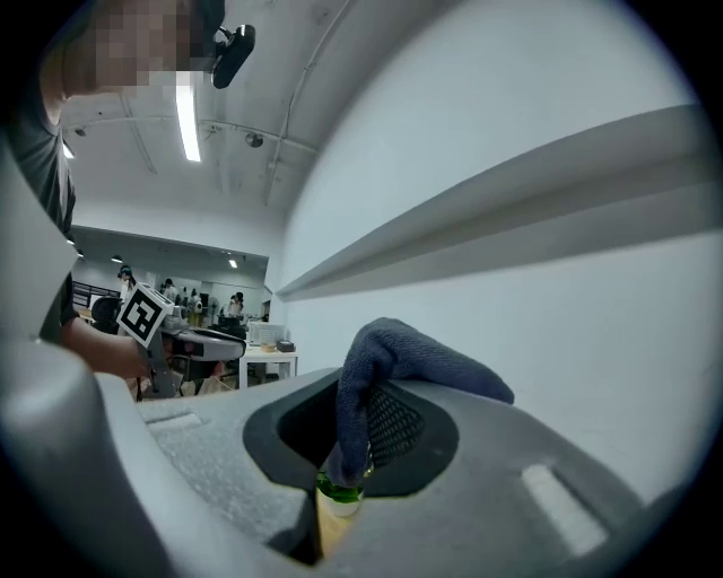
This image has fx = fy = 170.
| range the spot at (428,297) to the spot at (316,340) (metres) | 0.97 |
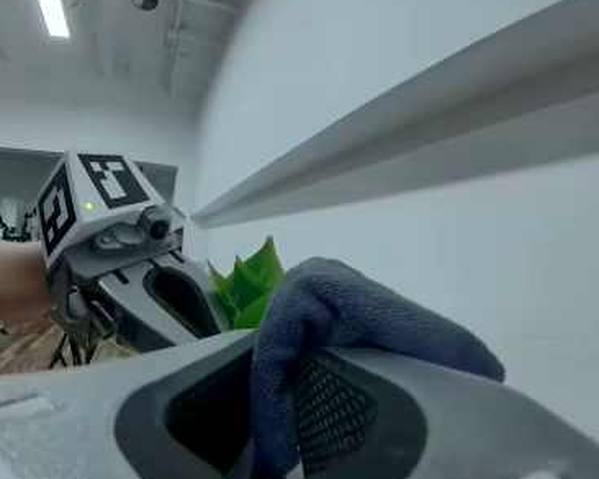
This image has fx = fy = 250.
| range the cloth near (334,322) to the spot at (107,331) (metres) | 0.18 |
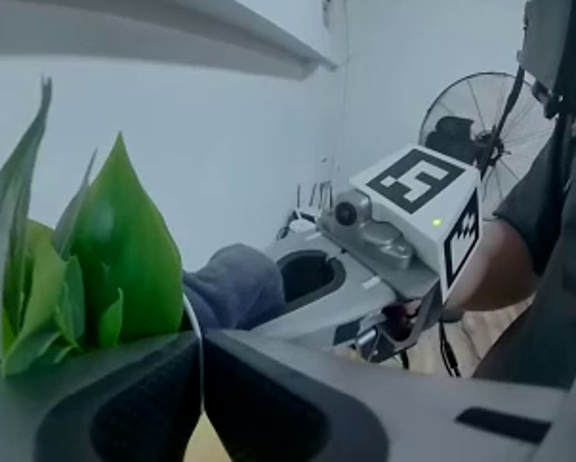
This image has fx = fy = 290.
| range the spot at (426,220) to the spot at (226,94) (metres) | 0.99 |
